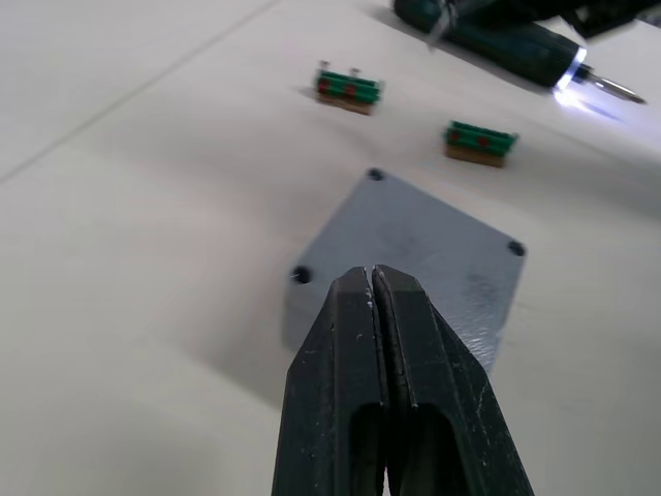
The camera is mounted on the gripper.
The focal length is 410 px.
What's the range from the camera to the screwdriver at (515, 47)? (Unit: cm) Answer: about 35.2 cm
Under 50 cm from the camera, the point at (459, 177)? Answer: yes
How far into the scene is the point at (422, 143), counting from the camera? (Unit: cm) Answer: about 28.9 cm
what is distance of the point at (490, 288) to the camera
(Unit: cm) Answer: about 15.2 cm
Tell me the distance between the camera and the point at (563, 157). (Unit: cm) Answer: about 30.8 cm
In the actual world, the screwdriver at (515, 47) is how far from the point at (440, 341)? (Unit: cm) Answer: about 37.1 cm
